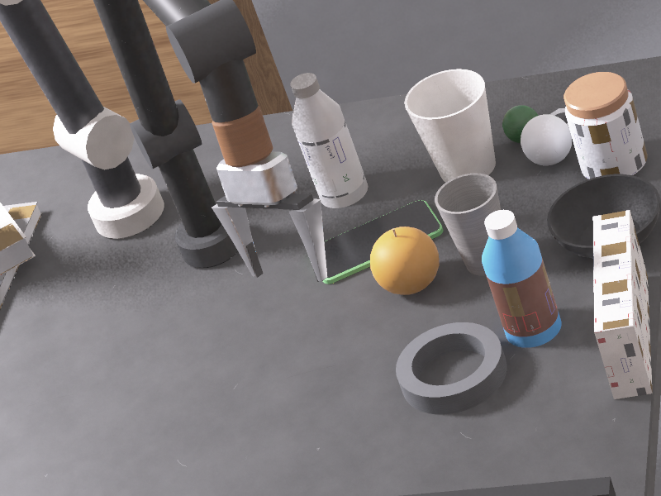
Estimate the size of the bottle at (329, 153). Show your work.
Physical size ~ 16.5 cm
Opposite edges: (300, 74), (349, 205)
Size in pixels = sqrt((349 - 300)**2 + (205 - 74)**2) = 140 px
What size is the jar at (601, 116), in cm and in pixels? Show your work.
Physical size ~ 11.1 cm
Opposite edges: (590, 73), (616, 173)
Size in pixels = sqrt((616 - 590)**2 + (173 - 73)**2) = 103 px
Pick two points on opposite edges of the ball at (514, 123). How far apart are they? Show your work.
Physical size ~ 4.1 cm
Opposite edges: (507, 136), (526, 106)
Size in pixels = sqrt((526 - 507)**2 + (136 - 106)**2) = 36 px
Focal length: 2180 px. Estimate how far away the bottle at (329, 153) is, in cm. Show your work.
Depth = focal length * physical size / size in pixels = 2180 * 16.5 / 140 = 256.9 cm
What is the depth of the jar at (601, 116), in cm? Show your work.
Depth = focal length * physical size / size in pixels = 2180 * 11.1 / 103 = 234.9 cm
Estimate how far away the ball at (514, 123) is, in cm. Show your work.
Depth = focal length * physical size / size in pixels = 2180 * 4.1 / 36 = 248.3 cm
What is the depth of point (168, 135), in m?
2.366
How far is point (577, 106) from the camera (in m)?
2.316
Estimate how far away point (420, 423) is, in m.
2.160
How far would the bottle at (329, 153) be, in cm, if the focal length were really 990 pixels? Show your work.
Depth = focal length * physical size / size in pixels = 990 * 16.5 / 140 = 116.7 cm
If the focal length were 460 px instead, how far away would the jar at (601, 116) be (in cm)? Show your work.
Depth = focal length * physical size / size in pixels = 460 * 11.1 / 103 = 49.6 cm
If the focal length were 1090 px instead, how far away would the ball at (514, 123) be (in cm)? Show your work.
Depth = focal length * physical size / size in pixels = 1090 * 4.1 / 36 = 124.1 cm
